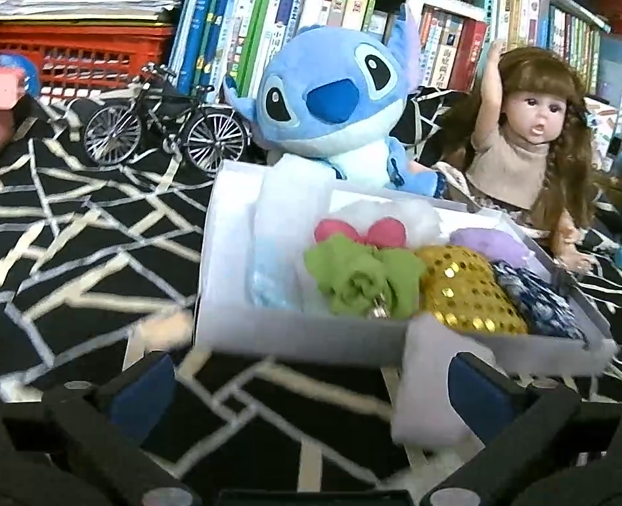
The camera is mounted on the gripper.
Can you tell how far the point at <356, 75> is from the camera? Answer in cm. Depth: 41.3 cm.
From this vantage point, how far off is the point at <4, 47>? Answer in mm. About 434 mm.
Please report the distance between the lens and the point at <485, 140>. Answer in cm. Looks like 51.7 cm.
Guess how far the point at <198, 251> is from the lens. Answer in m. About 0.354 m.
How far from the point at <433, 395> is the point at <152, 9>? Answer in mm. About 431 mm, straight-line.
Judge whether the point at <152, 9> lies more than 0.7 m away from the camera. No.
